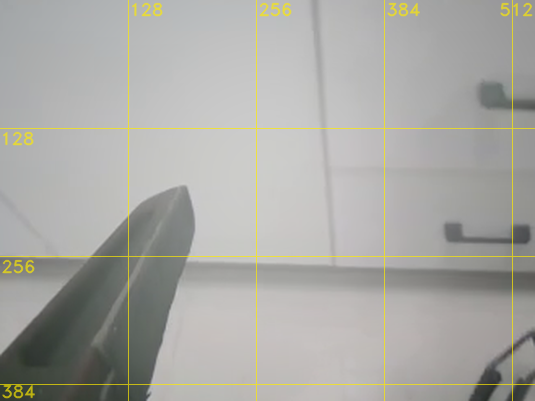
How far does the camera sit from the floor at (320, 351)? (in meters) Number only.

0.753

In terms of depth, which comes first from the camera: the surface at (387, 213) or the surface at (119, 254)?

surface at (119, 254)

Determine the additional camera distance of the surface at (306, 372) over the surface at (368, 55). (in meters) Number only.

0.302

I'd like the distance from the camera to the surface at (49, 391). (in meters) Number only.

0.079

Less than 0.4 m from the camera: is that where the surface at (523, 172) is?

No.

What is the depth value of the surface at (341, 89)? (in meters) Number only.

0.473

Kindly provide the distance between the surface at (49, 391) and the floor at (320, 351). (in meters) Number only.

0.709

